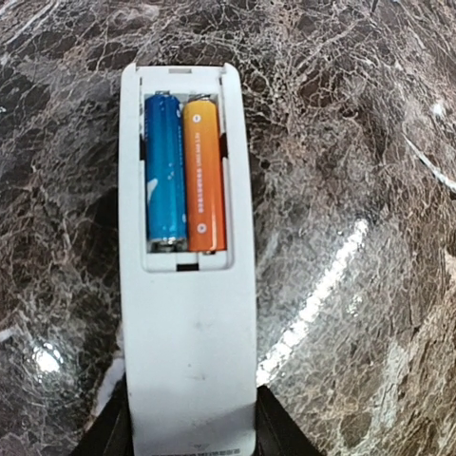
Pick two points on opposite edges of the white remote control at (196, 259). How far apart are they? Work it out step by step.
Actual size ≈ 3.5 cm
Endpoints: (120, 261), (254, 258)
Apparent size = √((254 - 120)² + (261 - 258)²) = 134 px
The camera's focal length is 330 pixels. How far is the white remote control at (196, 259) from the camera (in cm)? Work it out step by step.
Depth = focal length × actual size / apparent size = 330 × 3.5 / 134 = 8.6 cm
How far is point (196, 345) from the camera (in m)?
0.080
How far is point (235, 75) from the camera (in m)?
0.090
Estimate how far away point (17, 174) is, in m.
0.102
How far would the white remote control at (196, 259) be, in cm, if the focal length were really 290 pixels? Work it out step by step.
Depth = focal length × actual size / apparent size = 290 × 3.5 / 134 = 7.6 cm
